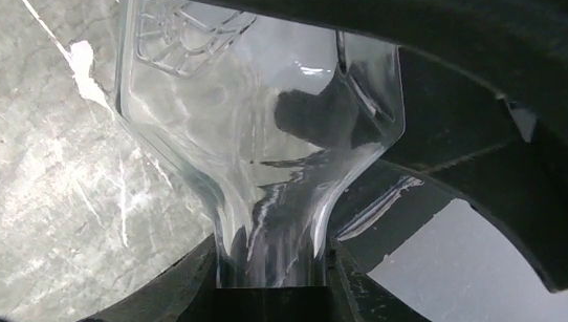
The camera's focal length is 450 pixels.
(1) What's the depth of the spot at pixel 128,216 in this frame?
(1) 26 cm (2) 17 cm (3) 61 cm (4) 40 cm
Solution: (1)
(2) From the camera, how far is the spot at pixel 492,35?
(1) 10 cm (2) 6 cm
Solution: (2)
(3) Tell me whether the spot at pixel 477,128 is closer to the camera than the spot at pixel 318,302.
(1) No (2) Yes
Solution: (1)
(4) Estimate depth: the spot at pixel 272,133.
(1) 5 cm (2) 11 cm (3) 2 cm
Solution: (2)
